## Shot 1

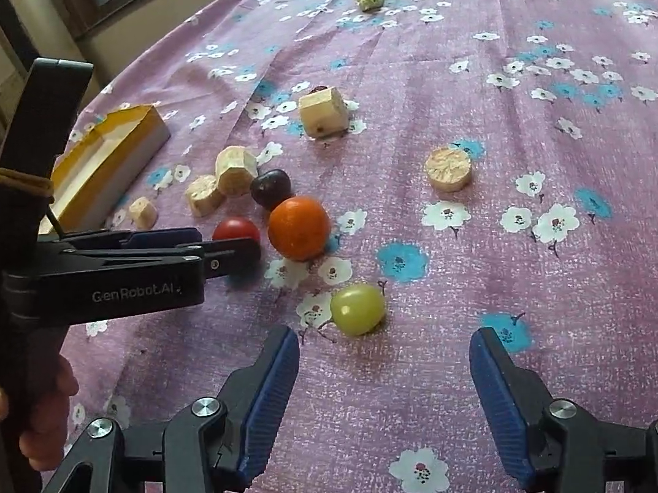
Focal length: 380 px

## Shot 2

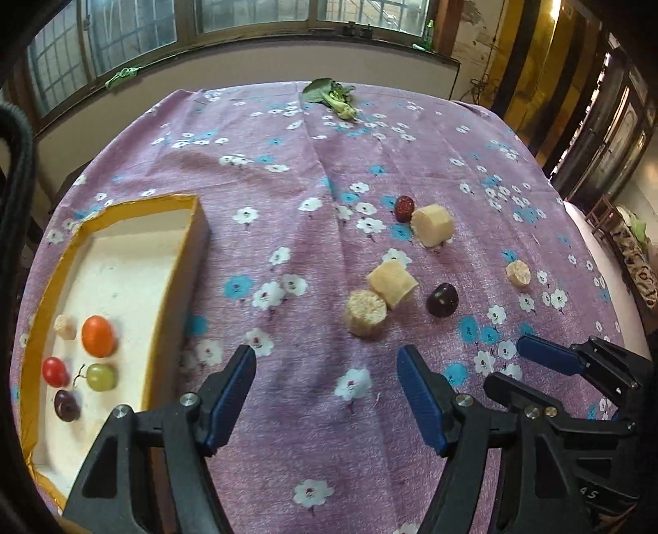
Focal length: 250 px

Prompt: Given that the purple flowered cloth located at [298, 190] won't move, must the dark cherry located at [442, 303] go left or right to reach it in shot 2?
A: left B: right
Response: A: left

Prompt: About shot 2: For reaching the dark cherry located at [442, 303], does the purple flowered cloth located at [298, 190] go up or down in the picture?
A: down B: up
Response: A: down

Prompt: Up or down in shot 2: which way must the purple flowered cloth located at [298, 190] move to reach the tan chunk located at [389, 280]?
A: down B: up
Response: A: down

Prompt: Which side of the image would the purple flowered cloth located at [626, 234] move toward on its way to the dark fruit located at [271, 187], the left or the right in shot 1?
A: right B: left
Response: B: left

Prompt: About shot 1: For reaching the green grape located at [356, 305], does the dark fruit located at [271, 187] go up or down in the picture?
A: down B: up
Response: A: down

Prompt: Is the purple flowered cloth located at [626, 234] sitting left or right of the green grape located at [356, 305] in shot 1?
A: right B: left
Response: A: right

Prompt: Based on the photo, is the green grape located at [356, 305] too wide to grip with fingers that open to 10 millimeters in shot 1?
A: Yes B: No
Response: A: Yes

